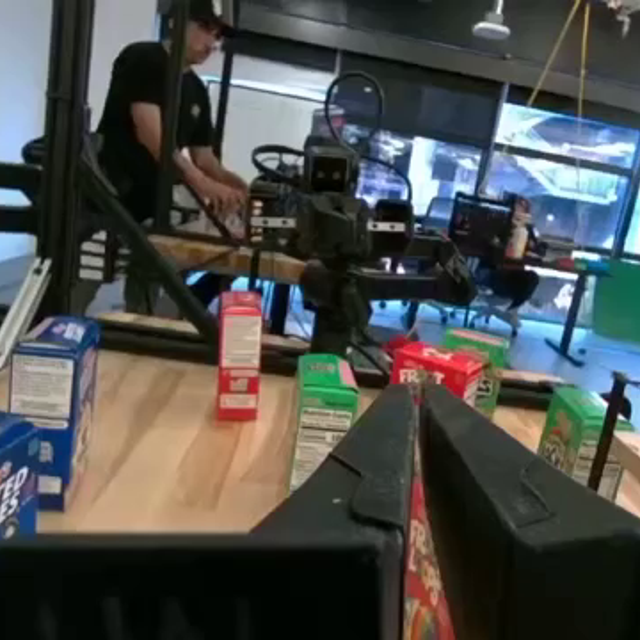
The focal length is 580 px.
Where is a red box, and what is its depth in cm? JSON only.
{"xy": [239, 361], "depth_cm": 58.5}
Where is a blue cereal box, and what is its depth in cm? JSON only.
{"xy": [57, 352], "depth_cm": 38.1}
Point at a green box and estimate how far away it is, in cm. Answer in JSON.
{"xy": [326, 379], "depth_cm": 41.7}
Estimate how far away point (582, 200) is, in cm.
452.1
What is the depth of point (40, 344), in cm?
38.4
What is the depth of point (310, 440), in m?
0.41
